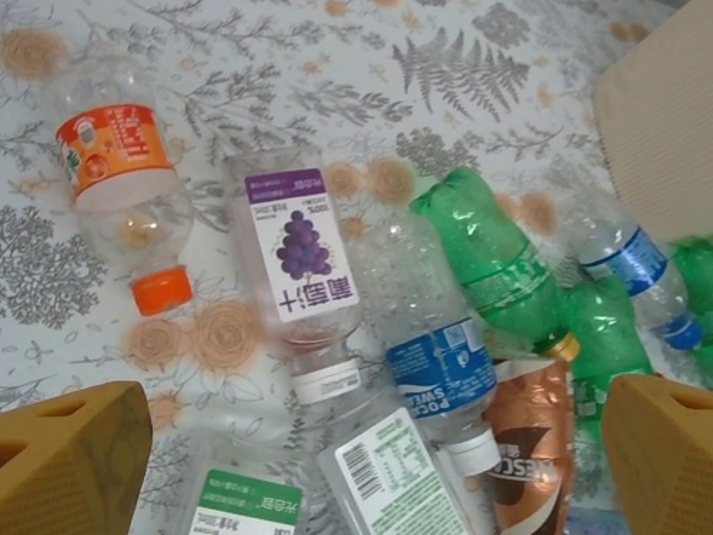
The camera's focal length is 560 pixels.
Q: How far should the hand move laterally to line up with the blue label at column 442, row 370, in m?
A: Looks like 0.043m right.
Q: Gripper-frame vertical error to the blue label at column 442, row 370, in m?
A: The up/down offset of the blue label at column 442, row 370 from the tool axis, in the tool frame, is 0.166m down.
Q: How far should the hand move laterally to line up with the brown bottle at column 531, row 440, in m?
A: Looks like 0.101m right.
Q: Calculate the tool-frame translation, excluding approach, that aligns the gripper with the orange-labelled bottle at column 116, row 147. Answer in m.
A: It's 0.139m left and 0.034m down in the gripper's frame.
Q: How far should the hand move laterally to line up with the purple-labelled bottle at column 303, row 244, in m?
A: Looks like 0.043m left.
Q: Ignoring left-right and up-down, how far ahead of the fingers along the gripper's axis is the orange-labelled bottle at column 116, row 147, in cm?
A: 21.4cm or so.
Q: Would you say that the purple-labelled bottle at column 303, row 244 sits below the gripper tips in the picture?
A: No.
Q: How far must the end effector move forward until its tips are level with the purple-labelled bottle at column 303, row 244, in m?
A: It's 0.233m.
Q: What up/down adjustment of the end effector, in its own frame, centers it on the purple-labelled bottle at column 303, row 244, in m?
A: The gripper should go 0.104m down.
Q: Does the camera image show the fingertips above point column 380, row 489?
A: Yes.
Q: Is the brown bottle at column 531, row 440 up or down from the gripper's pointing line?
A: In the gripper's own frame, pointing straight at the brown bottle at column 531, row 440 requires the gripper to move down.
